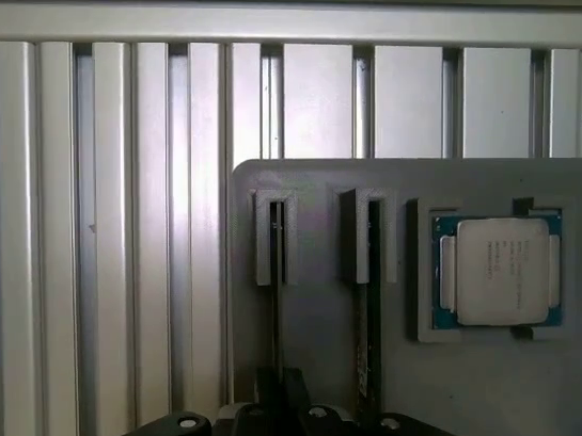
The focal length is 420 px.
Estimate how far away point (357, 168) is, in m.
0.175
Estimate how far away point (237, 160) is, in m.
0.180
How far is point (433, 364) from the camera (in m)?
0.176
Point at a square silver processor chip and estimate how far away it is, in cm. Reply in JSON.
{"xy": [504, 257], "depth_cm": 16.3}
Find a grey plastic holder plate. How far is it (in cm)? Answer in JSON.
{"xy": [504, 390], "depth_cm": 17.8}
